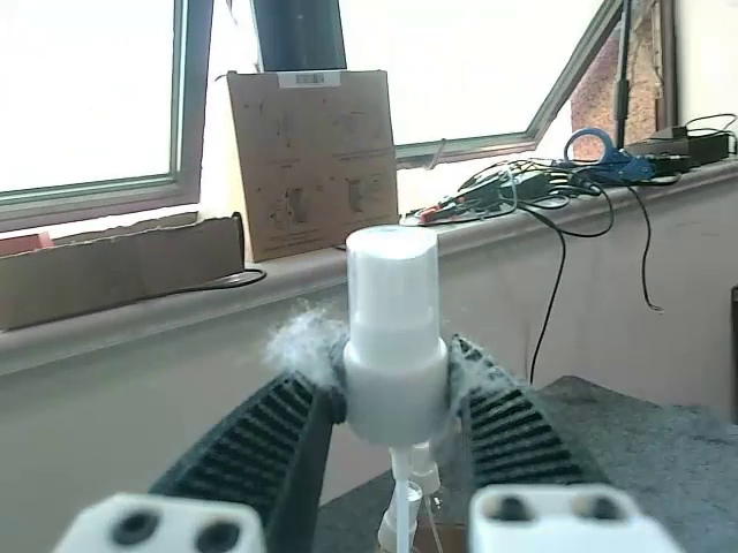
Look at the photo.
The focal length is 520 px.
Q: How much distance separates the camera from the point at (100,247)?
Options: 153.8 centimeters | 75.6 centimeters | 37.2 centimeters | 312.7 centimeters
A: 37.2 centimeters
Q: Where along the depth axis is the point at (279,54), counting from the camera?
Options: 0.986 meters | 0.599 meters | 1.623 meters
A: 0.599 meters
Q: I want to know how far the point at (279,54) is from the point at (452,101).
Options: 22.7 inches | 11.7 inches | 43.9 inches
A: 22.7 inches
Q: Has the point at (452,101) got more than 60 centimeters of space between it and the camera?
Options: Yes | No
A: Yes
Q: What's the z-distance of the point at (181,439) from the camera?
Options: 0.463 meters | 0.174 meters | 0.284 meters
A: 0.463 meters
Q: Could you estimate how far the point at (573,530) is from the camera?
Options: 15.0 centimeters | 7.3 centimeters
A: 7.3 centimeters
